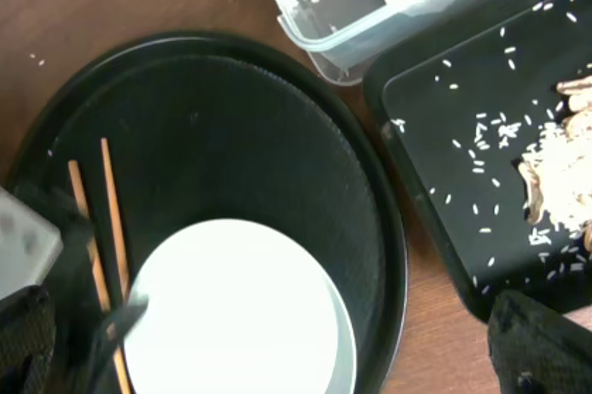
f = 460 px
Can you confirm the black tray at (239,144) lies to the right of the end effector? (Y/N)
N

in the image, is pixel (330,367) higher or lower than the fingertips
Pixel (330,367) is lower in the image.

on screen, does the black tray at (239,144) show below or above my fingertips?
The black tray at (239,144) appears above the fingertips in the picture.

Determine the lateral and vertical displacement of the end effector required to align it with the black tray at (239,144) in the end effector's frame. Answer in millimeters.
It's 25 millimeters left and 82 millimeters down in the gripper's frame.

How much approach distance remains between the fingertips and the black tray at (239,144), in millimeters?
Roughly 263 millimeters ahead of the tips.

